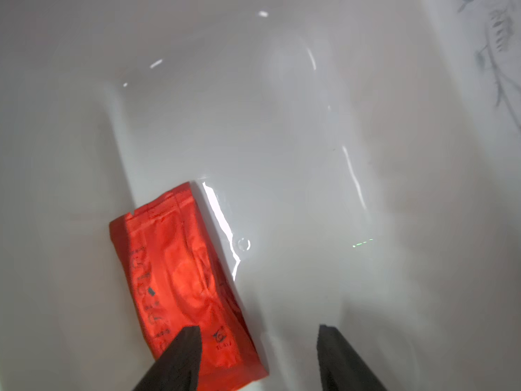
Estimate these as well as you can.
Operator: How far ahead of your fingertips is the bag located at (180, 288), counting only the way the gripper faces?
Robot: roughly 1.6 in
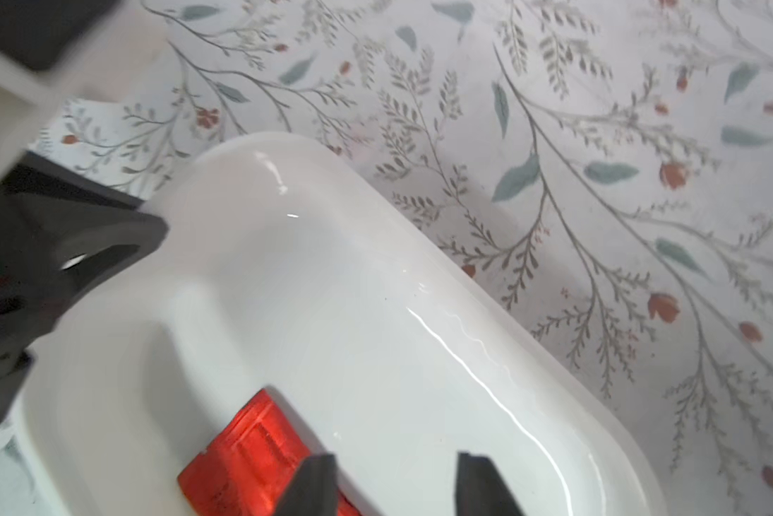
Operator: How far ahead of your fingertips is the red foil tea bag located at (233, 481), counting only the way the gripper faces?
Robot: roughly 3.3 in
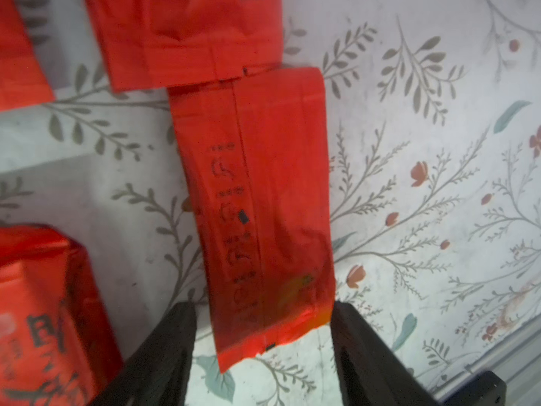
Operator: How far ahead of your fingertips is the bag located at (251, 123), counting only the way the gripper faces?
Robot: roughly 0.6 in
